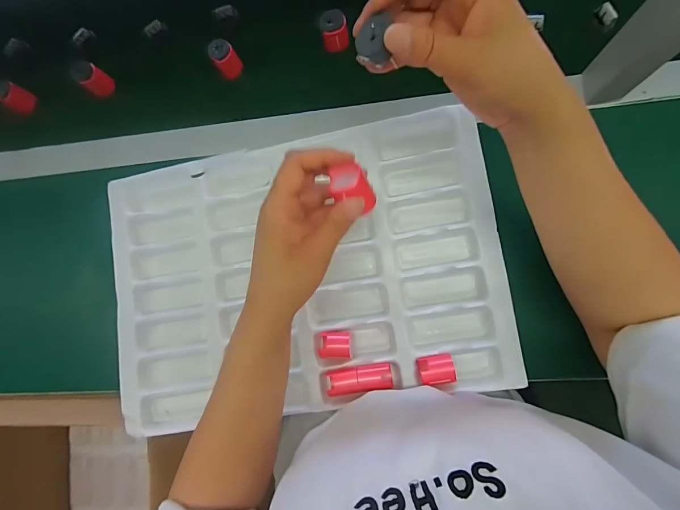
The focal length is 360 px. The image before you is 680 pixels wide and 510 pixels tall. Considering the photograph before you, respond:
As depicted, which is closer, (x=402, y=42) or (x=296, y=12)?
(x=402, y=42)

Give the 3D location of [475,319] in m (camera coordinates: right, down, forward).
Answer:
(0.154, 0.073, 0.411)

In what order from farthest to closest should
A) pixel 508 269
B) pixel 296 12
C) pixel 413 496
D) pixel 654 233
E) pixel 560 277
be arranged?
1. pixel 296 12
2. pixel 508 269
3. pixel 560 277
4. pixel 654 233
5. pixel 413 496

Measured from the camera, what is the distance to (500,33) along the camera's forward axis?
22.9 cm

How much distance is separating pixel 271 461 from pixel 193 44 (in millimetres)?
594

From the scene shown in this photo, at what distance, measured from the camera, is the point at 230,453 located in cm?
31.4

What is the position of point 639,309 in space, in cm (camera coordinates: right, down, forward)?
(26.2, 4.8, 31.5)

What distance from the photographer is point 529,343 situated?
14.97 inches

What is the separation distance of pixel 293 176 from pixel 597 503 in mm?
273

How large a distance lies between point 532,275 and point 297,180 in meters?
0.267

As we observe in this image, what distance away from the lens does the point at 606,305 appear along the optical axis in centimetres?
33.3

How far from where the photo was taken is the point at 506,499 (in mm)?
212

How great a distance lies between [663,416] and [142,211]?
21.51 inches

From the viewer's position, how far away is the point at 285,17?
1.976ft

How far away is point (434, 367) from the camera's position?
0.384m

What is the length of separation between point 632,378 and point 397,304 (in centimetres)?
20.9

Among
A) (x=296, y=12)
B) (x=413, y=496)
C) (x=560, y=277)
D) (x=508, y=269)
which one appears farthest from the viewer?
(x=296, y=12)

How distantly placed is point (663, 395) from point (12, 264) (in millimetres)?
959

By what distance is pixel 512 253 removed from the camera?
383mm

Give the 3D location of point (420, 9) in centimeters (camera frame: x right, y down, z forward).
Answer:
(5.6, -17.1, 25.2)

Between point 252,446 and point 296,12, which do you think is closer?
point 252,446

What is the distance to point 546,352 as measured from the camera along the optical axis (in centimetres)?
37.4
